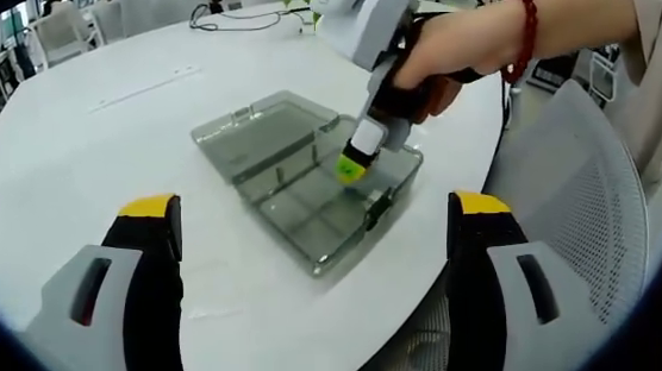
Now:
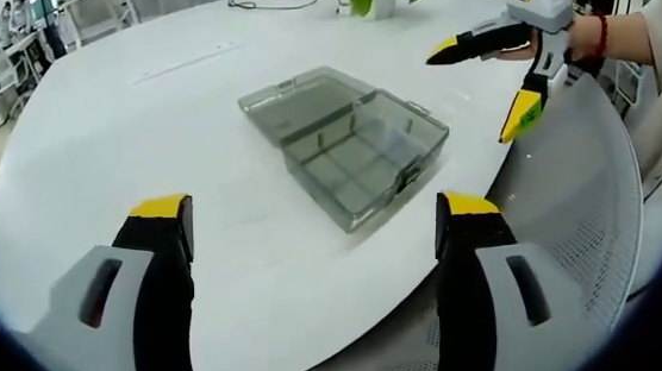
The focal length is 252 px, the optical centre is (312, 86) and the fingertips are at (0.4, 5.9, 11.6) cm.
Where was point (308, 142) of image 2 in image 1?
[266, 177]
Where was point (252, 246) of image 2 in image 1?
[211, 294]
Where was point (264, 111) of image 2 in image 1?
[219, 143]
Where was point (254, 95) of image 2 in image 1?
[208, 125]
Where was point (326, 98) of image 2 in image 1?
[286, 126]
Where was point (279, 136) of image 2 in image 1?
[234, 172]
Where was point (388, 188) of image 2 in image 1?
[358, 225]
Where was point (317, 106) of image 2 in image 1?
[276, 136]
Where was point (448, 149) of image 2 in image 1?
[422, 178]
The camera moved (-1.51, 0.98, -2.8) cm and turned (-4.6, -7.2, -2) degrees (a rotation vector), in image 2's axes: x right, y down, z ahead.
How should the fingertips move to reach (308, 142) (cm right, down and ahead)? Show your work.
Match in image 1: (266, 177)
Lens distortion: too large to triangulate
Depth ≈ 28.3 cm
Right of the camera = (x - centre x) × depth / focal length = (308 - 312) × 28.3 / 252 = -0.4 cm
Down from the camera = (y - centre y) × depth / focal length = (142 - 86) × 28.3 / 252 = 6.3 cm
From the fingertips = (right, down, depth) - fingertips = (-0.4, 6.3, 28.3) - (0.4, 5.9, 11.6) = (-0.8, 0.4, 16.7) cm
Would closing now pinch that exact spot? no
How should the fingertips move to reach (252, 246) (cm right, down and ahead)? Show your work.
Match in image 1: (211, 294)
Lens distortion: too large to triangulate
Depth ≈ 19.6 cm
Right of the camera ≈ -5.5 cm
Down from the camera ≈ 14.9 cm
From the fingertips = (right, down, depth) - fingertips = (-5.5, 14.9, 19.6) - (0.4, 5.9, 11.6) = (-5.9, 9.0, 8.0) cm
Would closing now pinch that exact spot? no
